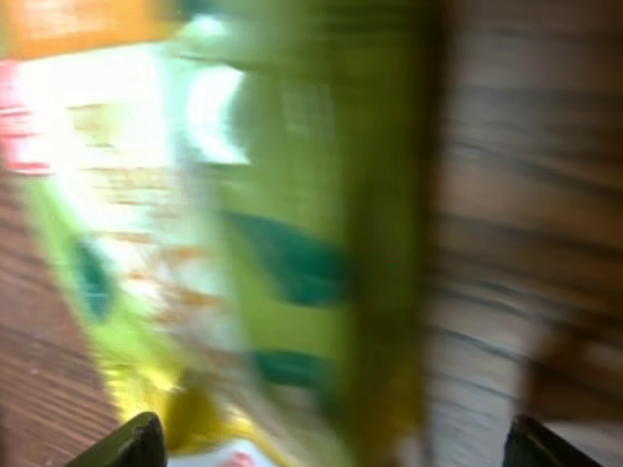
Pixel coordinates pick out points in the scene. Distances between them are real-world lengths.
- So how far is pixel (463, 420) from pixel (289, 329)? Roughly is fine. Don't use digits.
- five centimetres
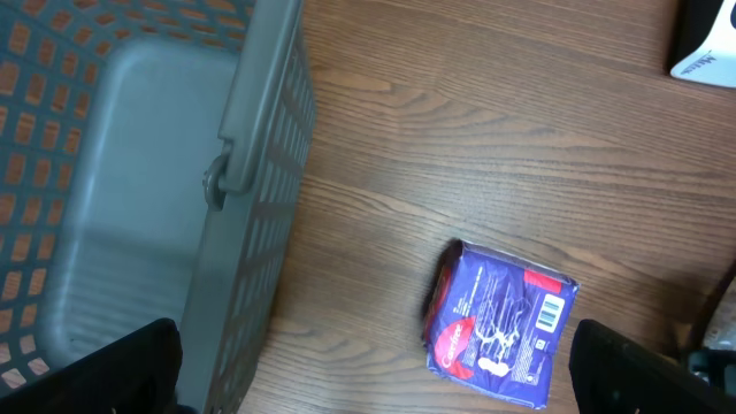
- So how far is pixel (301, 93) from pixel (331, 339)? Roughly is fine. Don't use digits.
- twenty-six centimetres
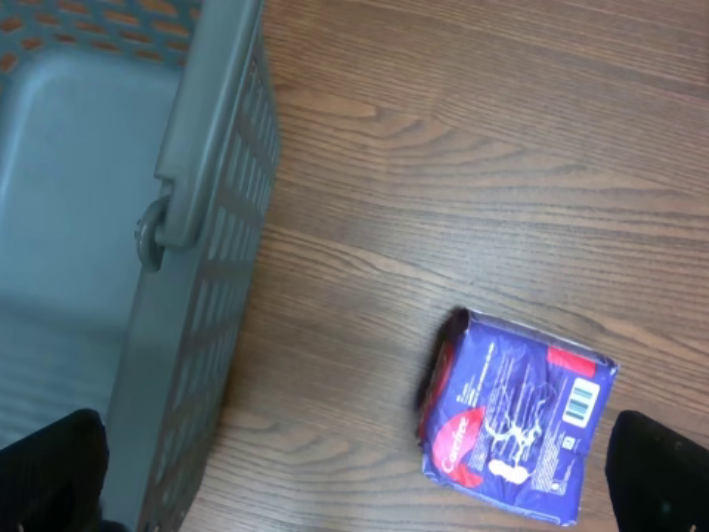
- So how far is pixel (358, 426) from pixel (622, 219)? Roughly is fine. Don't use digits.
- twenty-nine centimetres
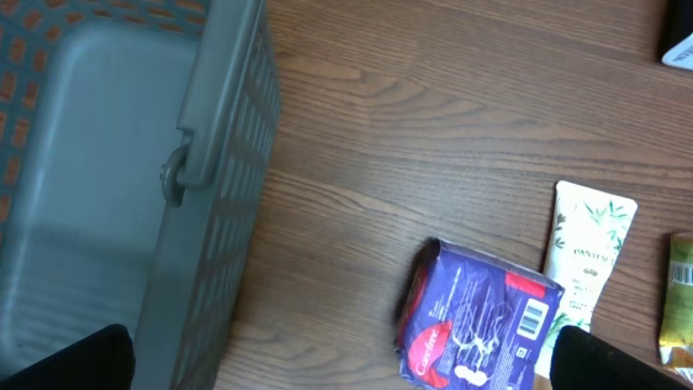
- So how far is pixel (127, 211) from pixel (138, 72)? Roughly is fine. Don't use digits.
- fifteen centimetres
